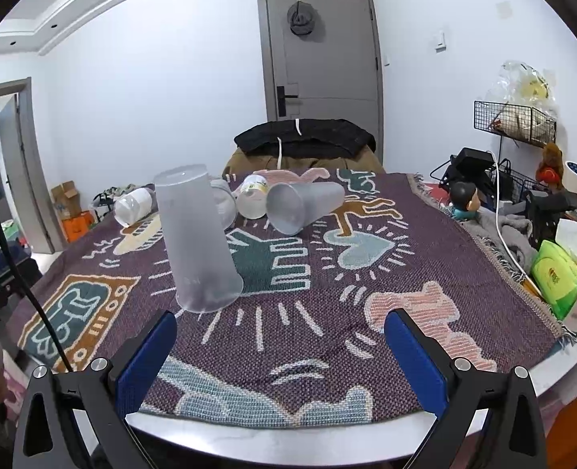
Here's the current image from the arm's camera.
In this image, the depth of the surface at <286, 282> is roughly 299 millimetres.
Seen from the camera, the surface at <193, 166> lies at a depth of 232 millimetres.
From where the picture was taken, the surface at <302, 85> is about 1552 millimetres away.
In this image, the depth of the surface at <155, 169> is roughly 1808 millimetres.
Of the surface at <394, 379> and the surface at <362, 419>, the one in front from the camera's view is the surface at <362, 419>.
